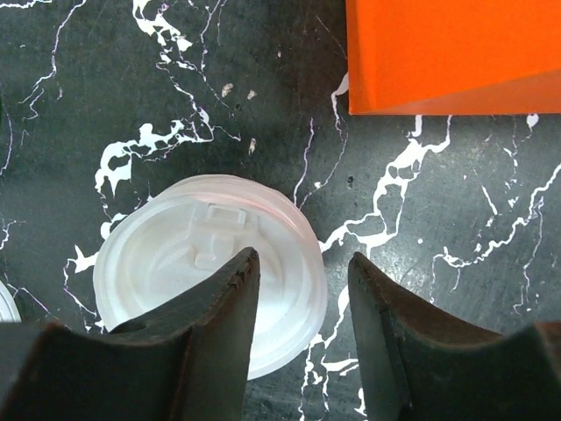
Q1. Find how much deeper the spot at 352,376 is than the spot at 266,33 in this image.
A1. about 0.033 metres

Q2. Find how much deeper the spot at 372,260 is than the spot at 185,395 in this image.
A2. about 0.133 metres

Q3. How far does the spot at 372,260 sit from the spot at 352,376?
A3. about 0.069 metres

